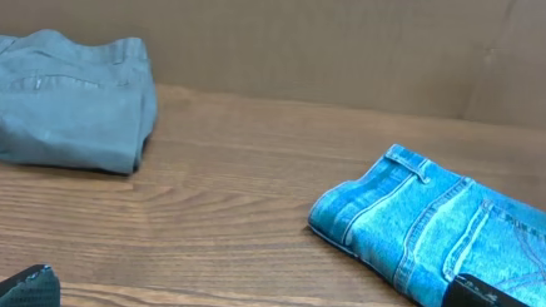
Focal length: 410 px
fingertips to the denim at pixel (430, 227) along approach axis: 21.4 cm
lateral correction for the denim at pixel (430, 227): right
